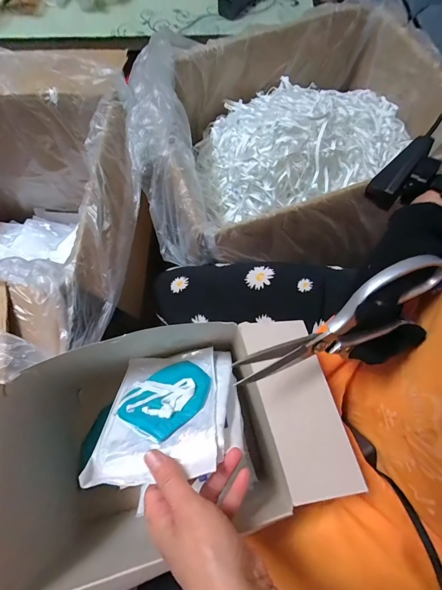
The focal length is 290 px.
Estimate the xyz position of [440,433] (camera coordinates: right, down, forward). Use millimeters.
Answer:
(180, 113, 238)

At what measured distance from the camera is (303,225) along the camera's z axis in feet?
1.606

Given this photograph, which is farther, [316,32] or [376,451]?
[316,32]

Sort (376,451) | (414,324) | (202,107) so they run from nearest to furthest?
(414,324) < (376,451) < (202,107)

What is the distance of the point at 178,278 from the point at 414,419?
354 mm

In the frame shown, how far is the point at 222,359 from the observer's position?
0.405 meters

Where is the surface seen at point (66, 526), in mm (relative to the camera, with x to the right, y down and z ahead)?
(-179, 268, 337)

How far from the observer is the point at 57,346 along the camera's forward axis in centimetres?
41.7

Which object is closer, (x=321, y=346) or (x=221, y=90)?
(x=321, y=346)

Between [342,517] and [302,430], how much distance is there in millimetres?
122

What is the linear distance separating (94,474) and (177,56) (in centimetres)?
70.4

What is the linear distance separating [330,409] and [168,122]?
1.695 ft

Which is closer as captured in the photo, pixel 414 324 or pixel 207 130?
pixel 414 324

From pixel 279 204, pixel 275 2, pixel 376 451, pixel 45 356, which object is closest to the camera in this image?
pixel 376 451

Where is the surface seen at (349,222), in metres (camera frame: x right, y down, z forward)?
(0.222, -0.125, 0.504)

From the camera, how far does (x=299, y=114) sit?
1.738 ft

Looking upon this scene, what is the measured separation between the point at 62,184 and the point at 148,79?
0.373 metres

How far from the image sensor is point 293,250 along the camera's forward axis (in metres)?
0.515

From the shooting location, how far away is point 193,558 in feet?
0.670

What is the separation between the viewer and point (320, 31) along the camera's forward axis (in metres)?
0.622

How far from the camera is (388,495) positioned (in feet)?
1.027

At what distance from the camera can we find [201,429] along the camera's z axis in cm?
29.0

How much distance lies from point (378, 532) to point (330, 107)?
2.245 ft
